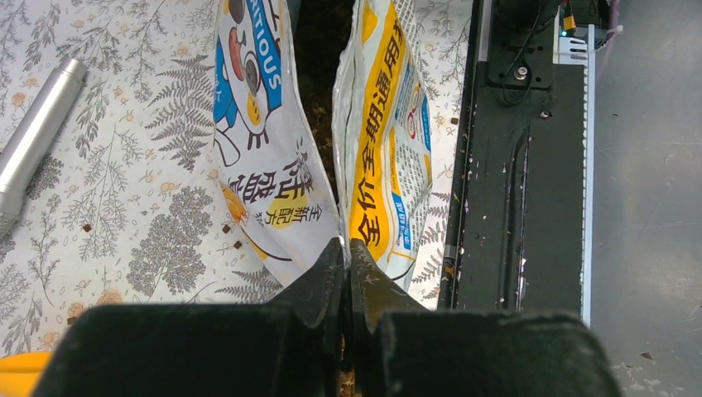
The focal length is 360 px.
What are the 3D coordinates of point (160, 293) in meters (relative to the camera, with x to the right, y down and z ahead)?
(-0.210, 0.099, 0.385)

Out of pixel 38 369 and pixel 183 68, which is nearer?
pixel 38 369

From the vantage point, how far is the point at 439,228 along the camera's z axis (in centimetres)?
37.7

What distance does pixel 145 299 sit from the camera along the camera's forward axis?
0.385 meters

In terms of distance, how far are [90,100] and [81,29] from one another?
113 millimetres

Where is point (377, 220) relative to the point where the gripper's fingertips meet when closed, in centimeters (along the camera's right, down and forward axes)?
(1.4, -1.0, 2.2)

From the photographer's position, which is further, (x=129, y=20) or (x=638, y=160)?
(x=129, y=20)

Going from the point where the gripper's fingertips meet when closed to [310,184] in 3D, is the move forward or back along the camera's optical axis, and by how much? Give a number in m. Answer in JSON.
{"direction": "forward", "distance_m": 0.029}

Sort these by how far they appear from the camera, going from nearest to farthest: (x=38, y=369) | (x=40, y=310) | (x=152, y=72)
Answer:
(x=38, y=369) → (x=40, y=310) → (x=152, y=72)

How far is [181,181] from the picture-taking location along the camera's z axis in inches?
16.30

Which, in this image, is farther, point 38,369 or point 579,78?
point 579,78

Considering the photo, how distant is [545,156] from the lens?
1.253ft

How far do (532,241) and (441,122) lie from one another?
161 mm

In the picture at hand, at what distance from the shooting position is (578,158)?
0.378 metres

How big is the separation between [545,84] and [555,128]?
5.1 cm

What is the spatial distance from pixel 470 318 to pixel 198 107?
0.467 metres

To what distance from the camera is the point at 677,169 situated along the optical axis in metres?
0.366

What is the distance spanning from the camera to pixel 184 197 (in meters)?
0.409

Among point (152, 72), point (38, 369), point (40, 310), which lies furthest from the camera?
point (152, 72)

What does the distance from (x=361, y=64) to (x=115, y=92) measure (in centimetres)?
42.8

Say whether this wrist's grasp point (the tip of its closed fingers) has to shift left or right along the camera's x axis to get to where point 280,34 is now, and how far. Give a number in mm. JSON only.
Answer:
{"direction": "left", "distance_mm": 36}

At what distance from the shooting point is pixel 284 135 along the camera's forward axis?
199mm

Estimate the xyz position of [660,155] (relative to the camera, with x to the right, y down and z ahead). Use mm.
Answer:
(324, -49, 371)

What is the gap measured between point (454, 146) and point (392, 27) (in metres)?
0.232

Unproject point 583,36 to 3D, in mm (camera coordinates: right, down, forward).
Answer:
(270, -194, 411)

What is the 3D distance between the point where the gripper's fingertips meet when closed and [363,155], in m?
0.045

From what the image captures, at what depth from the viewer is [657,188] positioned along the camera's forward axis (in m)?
0.364
